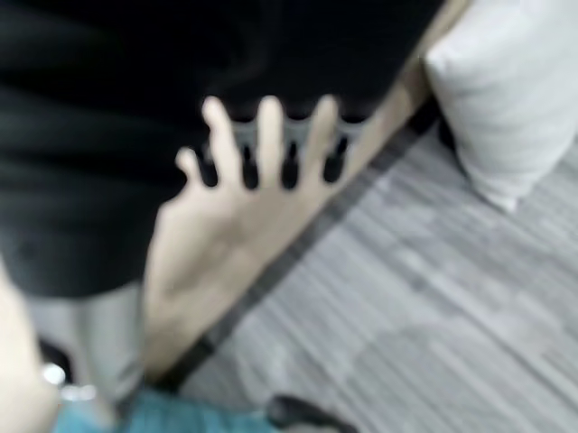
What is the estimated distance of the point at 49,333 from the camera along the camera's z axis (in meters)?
0.125

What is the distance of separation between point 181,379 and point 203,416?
0.677 feet

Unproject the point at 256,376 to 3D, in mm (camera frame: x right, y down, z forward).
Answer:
(-43, 325, 635)

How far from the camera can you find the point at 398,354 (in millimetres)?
587

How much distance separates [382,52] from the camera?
0.239 ft

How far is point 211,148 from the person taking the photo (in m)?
0.122

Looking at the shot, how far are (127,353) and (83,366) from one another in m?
0.020

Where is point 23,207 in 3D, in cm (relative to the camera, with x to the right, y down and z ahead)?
(-7.2, -0.7, 8.2)

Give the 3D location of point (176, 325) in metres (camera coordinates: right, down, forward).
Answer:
(-0.186, 0.179, 0.540)

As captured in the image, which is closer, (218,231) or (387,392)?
(218,231)

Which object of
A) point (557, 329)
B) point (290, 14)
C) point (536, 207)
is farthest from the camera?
point (536, 207)

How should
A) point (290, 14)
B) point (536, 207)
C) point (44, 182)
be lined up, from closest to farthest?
point (290, 14) < point (44, 182) < point (536, 207)

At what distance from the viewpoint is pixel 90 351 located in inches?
5.45

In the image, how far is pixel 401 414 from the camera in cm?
54.9

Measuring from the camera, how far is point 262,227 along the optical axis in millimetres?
539

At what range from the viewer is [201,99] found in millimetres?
70

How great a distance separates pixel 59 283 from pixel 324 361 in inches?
23.61

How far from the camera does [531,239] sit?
61.2 centimetres

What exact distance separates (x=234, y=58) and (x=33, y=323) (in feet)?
0.445

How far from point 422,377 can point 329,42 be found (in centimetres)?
65.9

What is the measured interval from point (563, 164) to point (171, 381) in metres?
1.039

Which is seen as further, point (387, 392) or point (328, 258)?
point (328, 258)

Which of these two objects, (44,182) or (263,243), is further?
(263,243)
